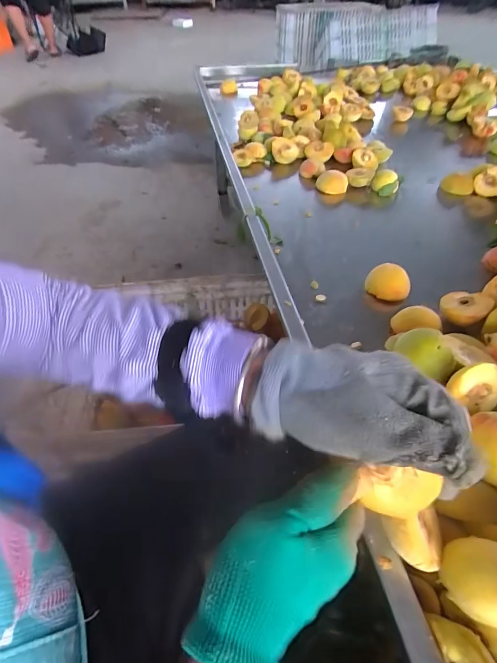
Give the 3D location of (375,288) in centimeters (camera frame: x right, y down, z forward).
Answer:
(19.3, -6.6, 55.1)

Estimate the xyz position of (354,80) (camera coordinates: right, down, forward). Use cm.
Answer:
(41.0, -97.3, 140.5)

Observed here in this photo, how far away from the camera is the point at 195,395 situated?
0.245m

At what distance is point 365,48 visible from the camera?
1724mm

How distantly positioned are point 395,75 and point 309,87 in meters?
0.419

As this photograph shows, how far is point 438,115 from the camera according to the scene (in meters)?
1.126

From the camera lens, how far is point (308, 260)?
2.160 feet

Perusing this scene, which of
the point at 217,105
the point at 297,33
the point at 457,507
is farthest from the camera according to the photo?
the point at 297,33

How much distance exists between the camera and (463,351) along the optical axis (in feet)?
1.343

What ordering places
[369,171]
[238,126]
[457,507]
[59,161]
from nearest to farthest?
[457,507] < [369,171] < [238,126] < [59,161]

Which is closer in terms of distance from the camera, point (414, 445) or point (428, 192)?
point (414, 445)

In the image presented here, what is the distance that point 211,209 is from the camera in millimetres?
1576

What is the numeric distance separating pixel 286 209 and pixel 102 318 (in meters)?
0.601

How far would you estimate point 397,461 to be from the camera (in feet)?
0.615

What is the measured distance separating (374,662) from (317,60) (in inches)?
92.84

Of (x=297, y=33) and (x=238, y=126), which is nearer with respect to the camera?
(x=238, y=126)

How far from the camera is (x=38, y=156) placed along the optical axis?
2.089 metres

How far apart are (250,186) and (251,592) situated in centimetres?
80.6

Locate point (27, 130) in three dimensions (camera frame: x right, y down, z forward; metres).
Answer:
(-1.370, -1.247, 2.252)

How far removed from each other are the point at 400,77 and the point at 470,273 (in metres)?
1.161

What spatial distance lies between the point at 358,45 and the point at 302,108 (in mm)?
975

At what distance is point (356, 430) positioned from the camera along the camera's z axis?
0.194 metres
